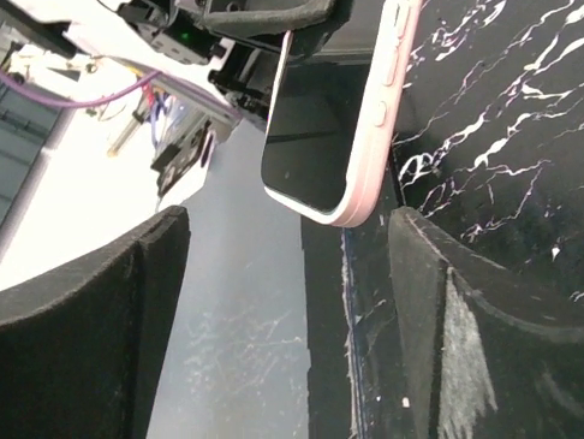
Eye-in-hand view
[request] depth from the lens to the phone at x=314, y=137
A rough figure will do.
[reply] 18 cm.
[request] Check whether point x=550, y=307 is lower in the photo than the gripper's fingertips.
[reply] Yes.
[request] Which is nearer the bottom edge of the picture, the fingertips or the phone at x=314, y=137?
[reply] The fingertips.
